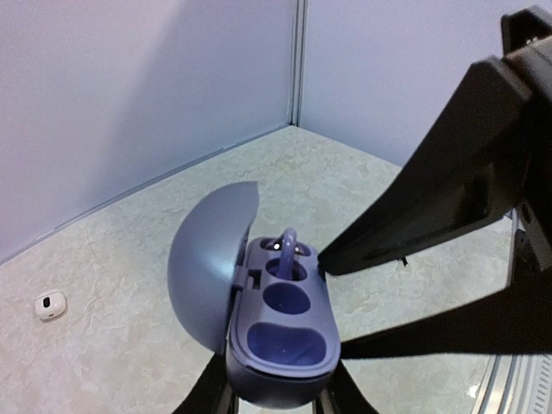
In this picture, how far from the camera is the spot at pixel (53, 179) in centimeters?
46
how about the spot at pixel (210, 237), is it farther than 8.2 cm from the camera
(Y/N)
N
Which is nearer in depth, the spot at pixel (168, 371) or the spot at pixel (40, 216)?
spot at pixel (168, 371)
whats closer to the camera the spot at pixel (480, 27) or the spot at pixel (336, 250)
spot at pixel (336, 250)
